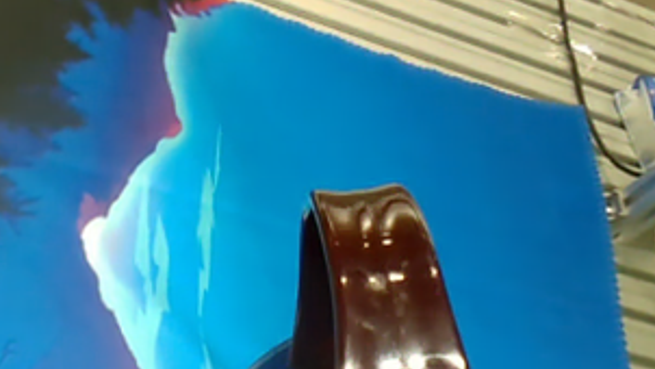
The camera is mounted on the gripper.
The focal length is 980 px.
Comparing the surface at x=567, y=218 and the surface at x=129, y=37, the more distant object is the surface at x=567, y=218.
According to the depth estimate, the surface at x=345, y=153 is 81.3 centimetres from the camera.
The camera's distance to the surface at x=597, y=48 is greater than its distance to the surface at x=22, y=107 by 39.2 centimetres.
